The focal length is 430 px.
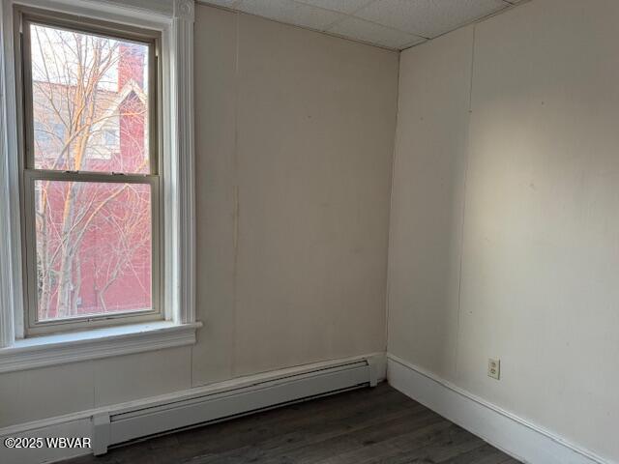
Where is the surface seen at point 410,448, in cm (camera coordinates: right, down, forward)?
(57, 121, 243)

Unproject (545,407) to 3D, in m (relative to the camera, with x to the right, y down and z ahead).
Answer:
(1.22, 0.91, 2.25)

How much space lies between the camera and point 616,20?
1.94 meters

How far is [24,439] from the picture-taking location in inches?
84.7

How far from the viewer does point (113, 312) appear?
2.45 meters

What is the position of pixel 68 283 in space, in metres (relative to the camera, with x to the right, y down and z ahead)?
(-1.29, 0.28, 2.32)

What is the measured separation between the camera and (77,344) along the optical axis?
7.32 feet

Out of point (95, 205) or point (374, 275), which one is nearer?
point (95, 205)

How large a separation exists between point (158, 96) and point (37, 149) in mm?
680

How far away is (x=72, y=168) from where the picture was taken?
2279mm

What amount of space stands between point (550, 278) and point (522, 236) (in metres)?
0.26

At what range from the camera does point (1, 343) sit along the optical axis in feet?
6.87

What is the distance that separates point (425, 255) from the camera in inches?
117

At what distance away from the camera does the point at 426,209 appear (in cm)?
295

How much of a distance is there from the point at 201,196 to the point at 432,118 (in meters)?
1.59

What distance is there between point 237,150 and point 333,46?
986 millimetres

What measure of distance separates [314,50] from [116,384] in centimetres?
233

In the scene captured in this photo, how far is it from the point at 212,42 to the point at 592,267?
231cm

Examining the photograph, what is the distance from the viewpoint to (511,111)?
2402 millimetres

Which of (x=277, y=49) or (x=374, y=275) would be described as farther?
(x=374, y=275)

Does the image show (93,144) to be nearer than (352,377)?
Yes
